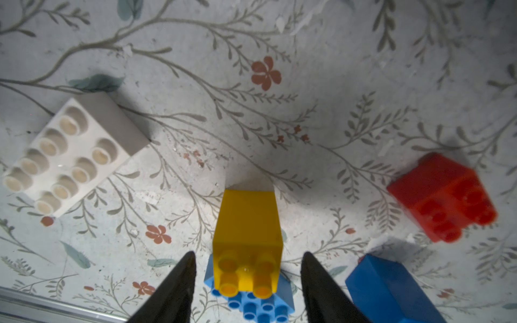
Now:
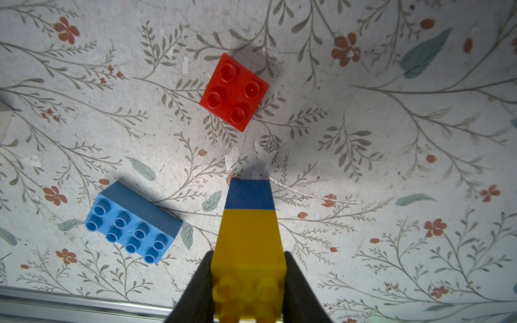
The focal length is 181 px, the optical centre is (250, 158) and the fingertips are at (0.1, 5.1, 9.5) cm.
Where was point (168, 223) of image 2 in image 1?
[287, 292]
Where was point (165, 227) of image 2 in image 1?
[287, 298]
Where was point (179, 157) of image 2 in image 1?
[323, 229]
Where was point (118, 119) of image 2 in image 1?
[277, 180]
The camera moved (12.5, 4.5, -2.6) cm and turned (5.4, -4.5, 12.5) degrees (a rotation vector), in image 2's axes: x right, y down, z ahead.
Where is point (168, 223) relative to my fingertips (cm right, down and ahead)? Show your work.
Match in image 1: (287, 292)
Lens distortion: small
With the camera's turn undone = (287, 292) rotated by (-5.4, 4.5, -12.5) degrees = (339, 310)
Parallax in x = 339 - 168 = 171 px
Pixels from centre = 339 - 250 = 89 px
Depth = (focal length · move right - pixels from centre · move ahead) / parallax = (181 · 12.5 - 89 · (-2.6)) / 171 = (2262.5 - (-231.4)) / 171 = 2493.9 / 171 = 14.6 cm
Right of the camera ≈ -6.6 cm
Down from the camera ≈ 5.0 cm
Offset = (right, down, depth) - fingertips = (-6.6, 5.0, 14.6) - (0.1, 5.1, 9.5) = (-6.7, -0.1, 5.1) cm
Between the fingers? no
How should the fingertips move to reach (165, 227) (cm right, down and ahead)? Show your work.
Match in image 1: (287, 298)
Lens distortion: small
With the camera's turn undone = (287, 298) rotated by (-5.4, 4.5, -12.5) degrees = (341, 317)
Parallax in x = 341 - 165 = 176 px
Pixels from centre = 341 - 250 = 91 px
Depth = (focal length · move right - pixels from centre · move ahead) / parallax = (181 · 12.5 - 91 · (-2.6)) / 176 = (2262.5 - (-236.6)) / 176 = 2499.1 / 176 = 14.2 cm
Right of the camera ≈ -6.7 cm
Down from the camera ≈ 5.1 cm
Offset = (right, down, depth) - fingertips = (-6.7, 5.1, 14.2) - (0.1, 5.1, 9.5) = (-6.8, 0.0, 4.7) cm
Between the fingers? no
